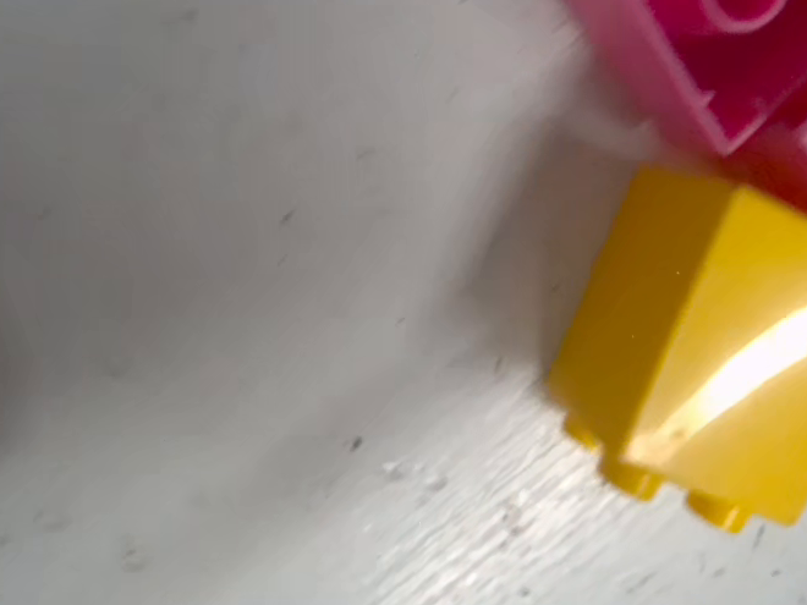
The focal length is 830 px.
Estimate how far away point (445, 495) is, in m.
0.145
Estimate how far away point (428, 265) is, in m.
0.134
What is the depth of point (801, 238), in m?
0.111
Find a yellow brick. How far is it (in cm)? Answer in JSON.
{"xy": [722, 348], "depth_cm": 11.3}
